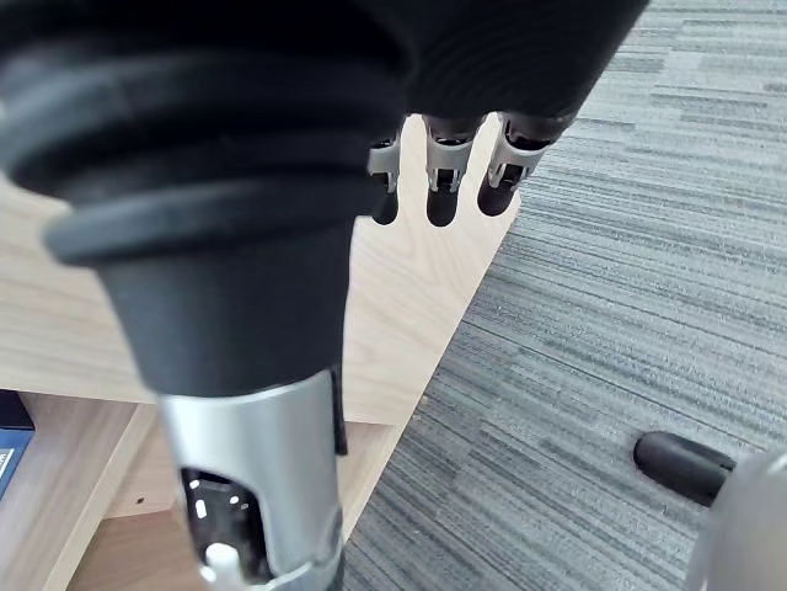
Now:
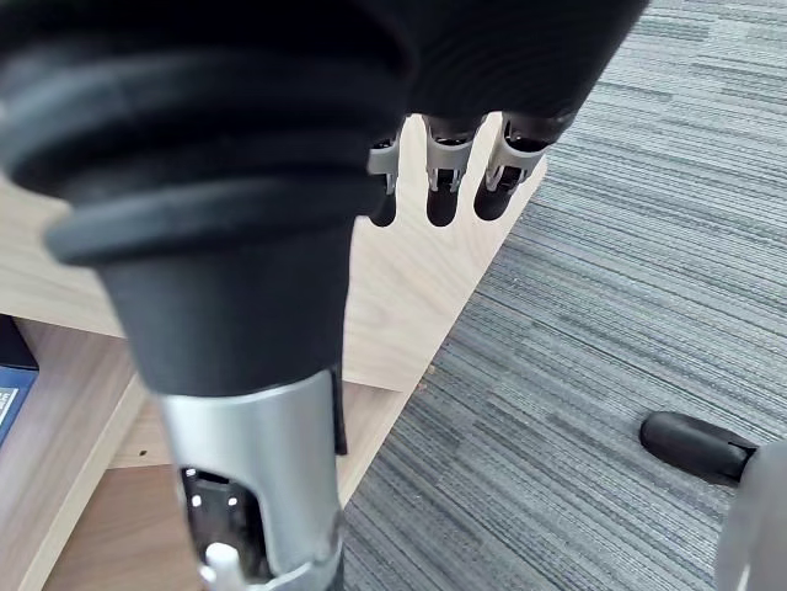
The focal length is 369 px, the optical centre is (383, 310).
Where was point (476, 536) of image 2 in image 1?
[477, 570]
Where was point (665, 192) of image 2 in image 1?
[636, 217]
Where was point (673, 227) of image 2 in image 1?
[645, 249]
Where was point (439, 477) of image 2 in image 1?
[437, 510]
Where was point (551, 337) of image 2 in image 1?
[538, 363]
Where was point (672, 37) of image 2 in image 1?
[630, 71]
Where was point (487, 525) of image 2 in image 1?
[487, 557]
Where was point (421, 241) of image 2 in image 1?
[402, 281]
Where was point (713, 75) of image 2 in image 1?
[672, 104]
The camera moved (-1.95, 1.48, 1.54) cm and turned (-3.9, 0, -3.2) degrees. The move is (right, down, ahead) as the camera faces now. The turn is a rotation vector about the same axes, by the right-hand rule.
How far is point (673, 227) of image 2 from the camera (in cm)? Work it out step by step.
Match in image 1: (645, 249)
Lens distortion: small
With the camera's turn undone = (645, 249) rotated by (3.9, 0, 3.2) degrees = (652, 238)
Disparity in x = 652 - 673 = -21 px
Pixels from centre = 652 - 383 = 269 px
Depth = (focal length · move right - pixels from centre · move ahead) / disparity = (369 · (-1.95) - 269 · 1.54) / (-21) = (-719.55 - 414.26) / (-21) = -1133.81 / (-21) = 54.0 cm
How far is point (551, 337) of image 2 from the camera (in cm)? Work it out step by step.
Match in image 1: (538, 363)
Lens distortion: small
With the camera's turn undone = (538, 363) rotated by (3.9, 0, 3.2) degrees = (534, 346)
Disparity in x = 534 - 551 = -17 px
Pixels from centre = 534 - 383 = 151 px
Depth = (focal length · move right - pixels from centre · move ahead) / disparity = (369 · (-1.95) - 151 · 1.54) / (-17) = (-719.55 - 232.54) / (-17) = -952.09 / (-17) = 56.0 cm
